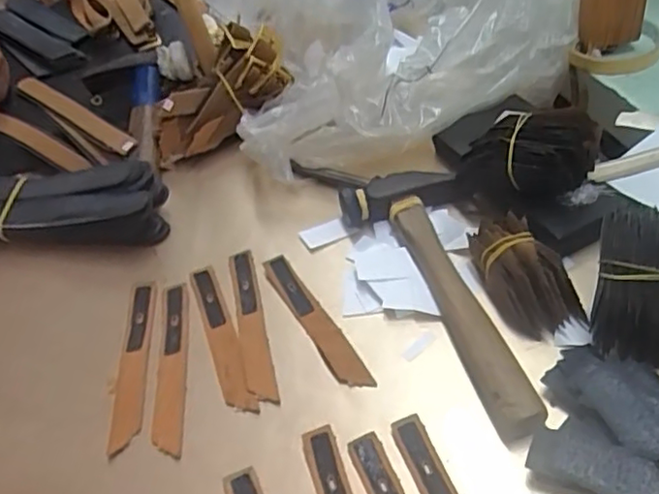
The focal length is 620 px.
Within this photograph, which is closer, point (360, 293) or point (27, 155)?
point (360, 293)

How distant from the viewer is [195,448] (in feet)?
1.14

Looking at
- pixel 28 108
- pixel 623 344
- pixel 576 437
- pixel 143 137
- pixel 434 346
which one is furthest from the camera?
pixel 28 108

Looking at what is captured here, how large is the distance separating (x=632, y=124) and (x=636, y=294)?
174 millimetres

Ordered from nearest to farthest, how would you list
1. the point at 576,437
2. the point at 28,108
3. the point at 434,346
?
the point at 576,437, the point at 434,346, the point at 28,108

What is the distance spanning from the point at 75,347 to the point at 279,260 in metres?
0.14

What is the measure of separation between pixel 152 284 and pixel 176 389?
9.2cm

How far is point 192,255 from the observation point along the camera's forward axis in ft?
1.52

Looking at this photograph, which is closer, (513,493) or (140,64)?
(513,493)

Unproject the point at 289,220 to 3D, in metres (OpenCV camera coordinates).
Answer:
(-0.026, -0.018, 0.470)

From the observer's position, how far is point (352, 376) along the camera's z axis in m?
0.36

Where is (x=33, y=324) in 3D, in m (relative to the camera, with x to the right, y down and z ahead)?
(-0.189, 0.053, 0.450)

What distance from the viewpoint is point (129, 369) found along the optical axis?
15.69 inches

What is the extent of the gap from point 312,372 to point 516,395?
122 millimetres

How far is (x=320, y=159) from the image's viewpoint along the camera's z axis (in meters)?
0.49

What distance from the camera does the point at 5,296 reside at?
484 millimetres

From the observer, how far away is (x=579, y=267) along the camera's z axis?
0.38 metres

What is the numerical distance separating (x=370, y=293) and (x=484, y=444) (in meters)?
0.12

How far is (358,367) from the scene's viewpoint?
1.174 feet

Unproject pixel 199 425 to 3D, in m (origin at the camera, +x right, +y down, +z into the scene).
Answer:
(-0.070, 0.100, 0.359)

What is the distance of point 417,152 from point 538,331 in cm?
19.7

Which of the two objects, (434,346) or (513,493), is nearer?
(513,493)

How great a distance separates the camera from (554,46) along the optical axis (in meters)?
0.46
